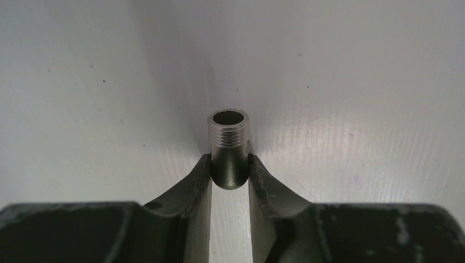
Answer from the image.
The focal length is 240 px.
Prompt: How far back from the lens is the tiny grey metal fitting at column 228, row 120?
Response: 12.3 centimeters

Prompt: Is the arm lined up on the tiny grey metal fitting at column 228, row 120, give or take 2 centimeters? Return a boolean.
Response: false

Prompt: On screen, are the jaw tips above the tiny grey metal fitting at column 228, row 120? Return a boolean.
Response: false

